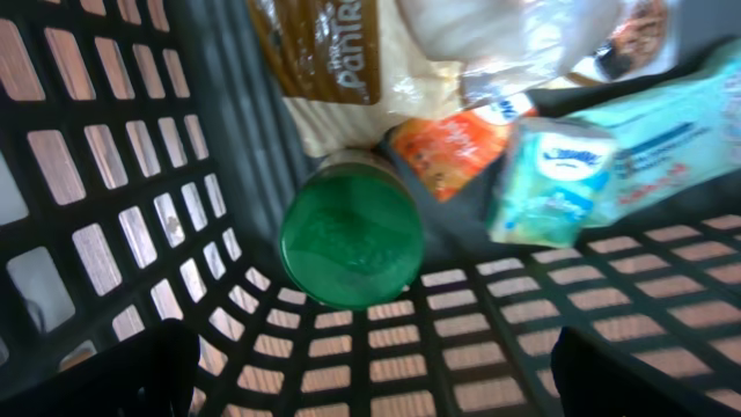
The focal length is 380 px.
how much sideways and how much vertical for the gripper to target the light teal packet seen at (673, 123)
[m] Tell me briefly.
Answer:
It needs 0.172 metres right and 0.023 metres up.
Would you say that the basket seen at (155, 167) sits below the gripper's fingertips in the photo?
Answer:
No.
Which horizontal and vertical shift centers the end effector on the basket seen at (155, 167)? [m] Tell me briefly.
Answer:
Adjust 0.102 metres left and 0.012 metres up.
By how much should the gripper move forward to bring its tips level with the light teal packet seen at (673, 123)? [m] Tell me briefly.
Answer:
Around 0.141 metres to go.
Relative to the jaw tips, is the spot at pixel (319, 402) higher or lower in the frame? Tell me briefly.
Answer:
In the frame, the spot at pixel (319, 402) appears lower than the jaw tips.
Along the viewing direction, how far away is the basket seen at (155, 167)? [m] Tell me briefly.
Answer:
Roughly 0.177 metres.
